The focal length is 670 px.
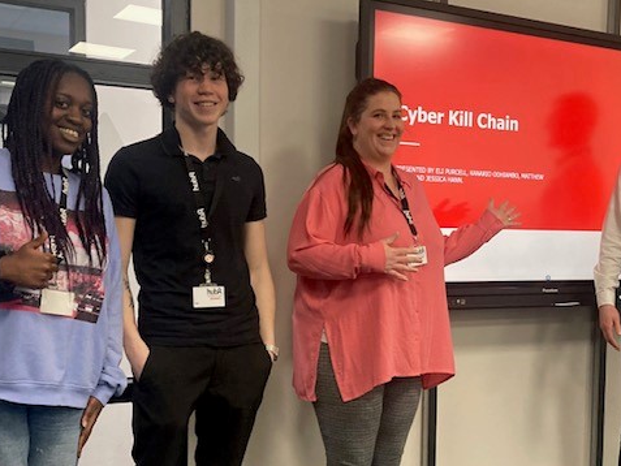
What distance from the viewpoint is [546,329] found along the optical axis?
115 inches

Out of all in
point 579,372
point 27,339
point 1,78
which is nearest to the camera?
point 27,339

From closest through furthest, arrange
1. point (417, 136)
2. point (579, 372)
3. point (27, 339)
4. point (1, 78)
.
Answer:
point (27, 339)
point (1, 78)
point (417, 136)
point (579, 372)

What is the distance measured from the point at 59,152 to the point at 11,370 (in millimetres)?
457

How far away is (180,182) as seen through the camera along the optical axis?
69.8 inches

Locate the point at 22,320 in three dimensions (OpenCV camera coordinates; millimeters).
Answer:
(-557, 170, 1325)

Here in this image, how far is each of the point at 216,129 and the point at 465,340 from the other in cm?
145

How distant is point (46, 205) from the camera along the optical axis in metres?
1.38

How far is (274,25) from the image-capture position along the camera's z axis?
2.41 meters

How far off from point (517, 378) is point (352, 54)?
1.55 metres

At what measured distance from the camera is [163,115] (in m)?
2.35

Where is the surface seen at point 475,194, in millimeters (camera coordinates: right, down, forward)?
(669, -156, 2680)

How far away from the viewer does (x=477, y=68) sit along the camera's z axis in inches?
105

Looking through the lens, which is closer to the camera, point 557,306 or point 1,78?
point 1,78

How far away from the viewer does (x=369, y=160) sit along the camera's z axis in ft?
6.90

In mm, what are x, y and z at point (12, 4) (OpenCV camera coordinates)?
(-959, -736, 2205)

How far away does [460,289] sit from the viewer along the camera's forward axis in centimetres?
263

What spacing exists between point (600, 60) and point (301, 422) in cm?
200

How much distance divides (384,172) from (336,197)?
0.21 m

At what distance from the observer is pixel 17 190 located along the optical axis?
136 centimetres

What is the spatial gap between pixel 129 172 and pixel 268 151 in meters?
0.75

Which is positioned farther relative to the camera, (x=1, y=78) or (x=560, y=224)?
(x=560, y=224)

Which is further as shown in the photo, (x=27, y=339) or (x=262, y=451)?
(x=262, y=451)
